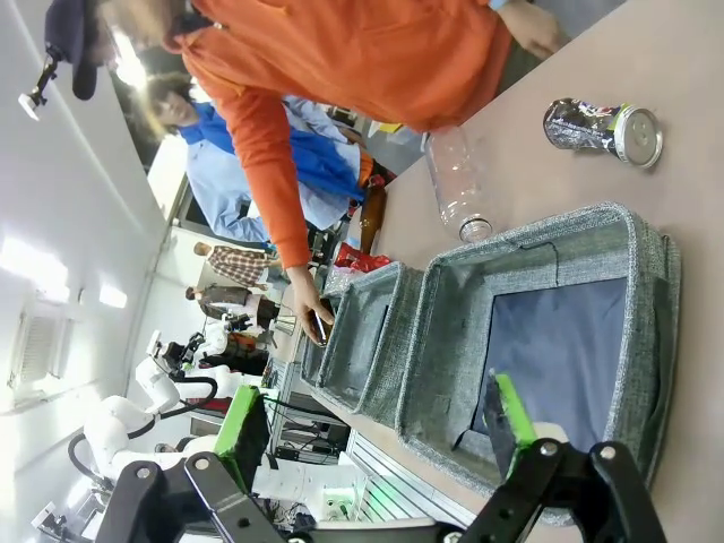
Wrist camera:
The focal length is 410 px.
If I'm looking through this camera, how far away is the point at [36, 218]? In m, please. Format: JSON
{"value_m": 2.08}

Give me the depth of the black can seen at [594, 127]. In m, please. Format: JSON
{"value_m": 0.32}

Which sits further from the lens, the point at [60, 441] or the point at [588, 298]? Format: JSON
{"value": "point at [60, 441]"}

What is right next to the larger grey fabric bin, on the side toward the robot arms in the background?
A smaller grey fabric bin

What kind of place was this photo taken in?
An indoor robotics lab or workshop

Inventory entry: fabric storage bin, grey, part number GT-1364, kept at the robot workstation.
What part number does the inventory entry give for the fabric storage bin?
The part number given is GT-1364.

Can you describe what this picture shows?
A person in an orange hoodie reaches over a table holding grey fabric bins, a can and a clear bottle, with a robot gripper in the foreground and other people and robot arms in the background.

